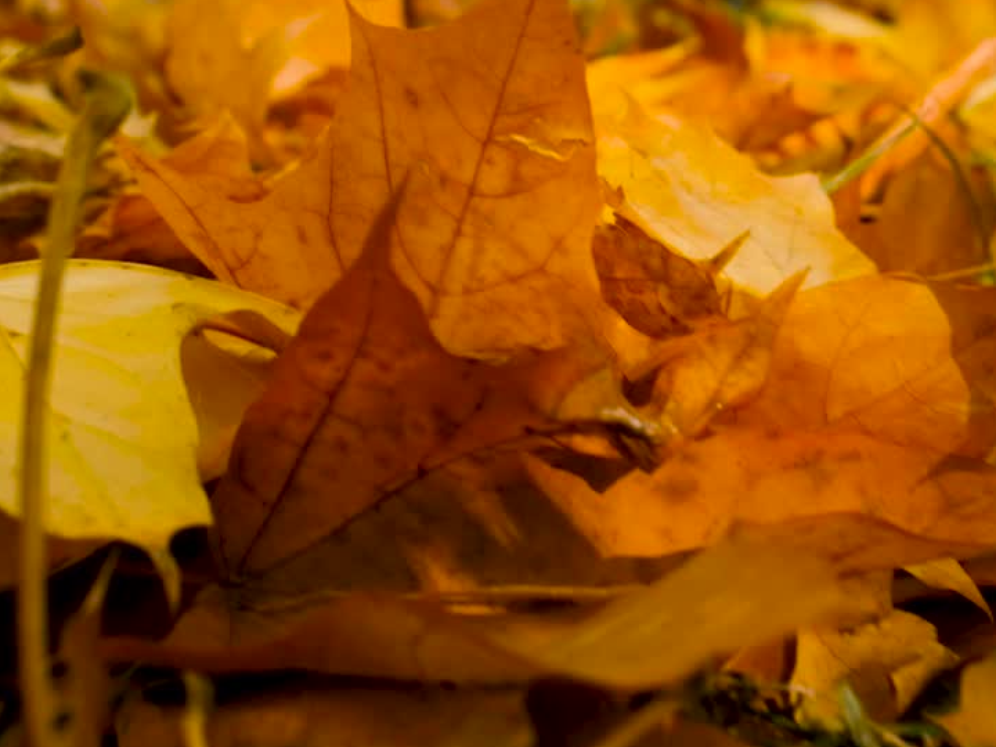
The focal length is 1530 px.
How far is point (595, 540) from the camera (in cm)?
24.1
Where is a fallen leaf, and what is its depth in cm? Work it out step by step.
Location: (518, 643)
Opposite edges: (109, 655), (843, 606)
Span in the image = sqrt((843 - 109)**2 + (655 - 606)**2) = 736 px
Actual span ~ 9.7 cm
Depth = focal length * actual span / span in the image = 1530 * 9.7 / 736 = 20.2 cm
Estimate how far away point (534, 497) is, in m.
0.245
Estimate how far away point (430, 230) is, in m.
0.259
